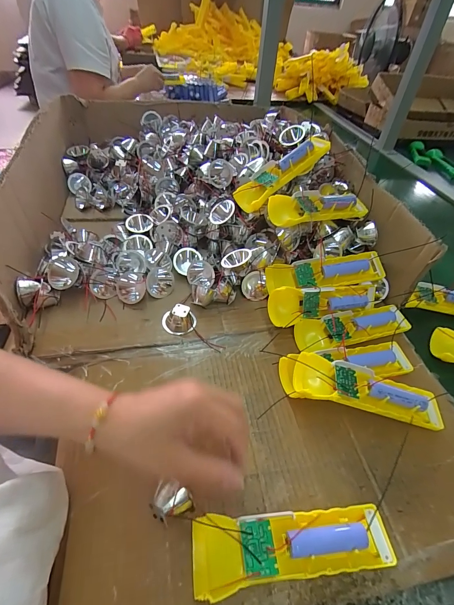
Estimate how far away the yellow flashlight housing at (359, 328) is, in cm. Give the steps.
Endpoints: (294, 338), (407, 319)
Physical size: about 15.5 cm
Apparent size = sqrt((407 - 294)^2 + (338 - 319)^2) = 115 px
Focal length: about 310 px
Depth = focal length * physical size / apparent size = 310 * 15.5 / 115 = 41.8 cm
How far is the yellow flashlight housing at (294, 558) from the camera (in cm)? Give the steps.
Endpoints: (192, 559), (392, 547)
Physical size: about 16.3 cm
Apparent size = sqrt((392 - 192)^2 + (559 - 547)^2) = 200 px
Depth = focal length * physical size / apparent size = 310 * 16.3 / 200 = 25.3 cm
